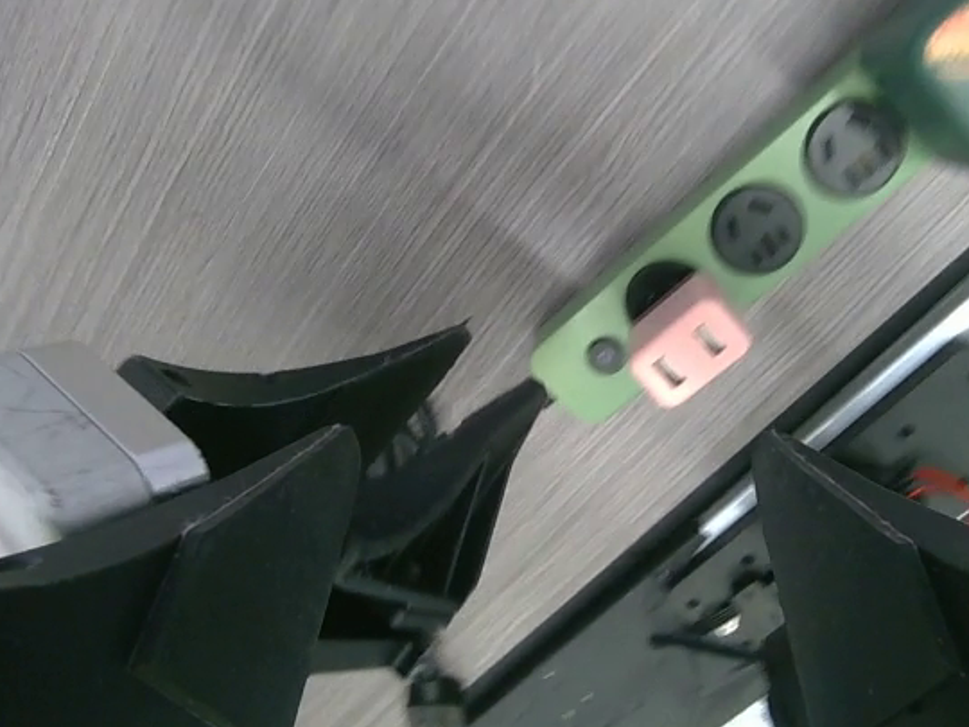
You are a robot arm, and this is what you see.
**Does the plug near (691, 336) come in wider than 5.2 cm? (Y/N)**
N

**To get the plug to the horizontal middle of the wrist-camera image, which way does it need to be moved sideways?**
Left

